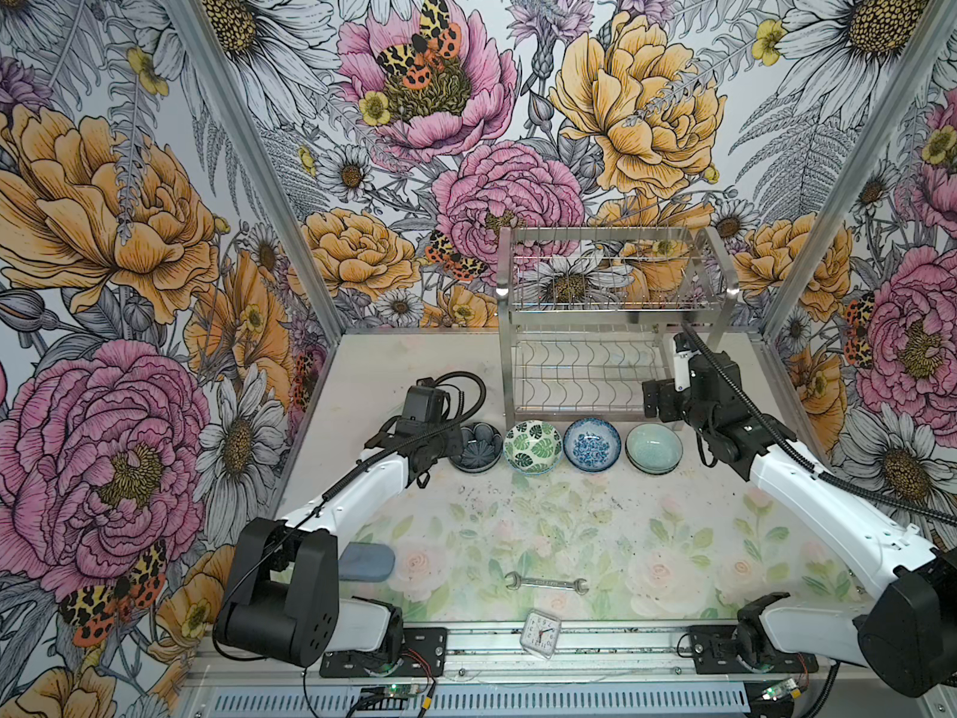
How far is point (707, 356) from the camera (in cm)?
54.5
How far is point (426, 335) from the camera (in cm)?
122.8
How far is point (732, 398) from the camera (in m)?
0.619
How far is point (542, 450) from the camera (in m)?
0.966
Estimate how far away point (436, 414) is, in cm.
71.9
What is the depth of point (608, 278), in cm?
114.0
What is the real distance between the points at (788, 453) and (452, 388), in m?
0.506
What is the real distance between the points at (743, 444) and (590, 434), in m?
0.437
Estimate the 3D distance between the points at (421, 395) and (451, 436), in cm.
14.9
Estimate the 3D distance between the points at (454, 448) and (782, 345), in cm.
94.6
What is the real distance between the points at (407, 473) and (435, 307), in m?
0.668
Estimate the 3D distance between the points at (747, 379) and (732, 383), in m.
0.106
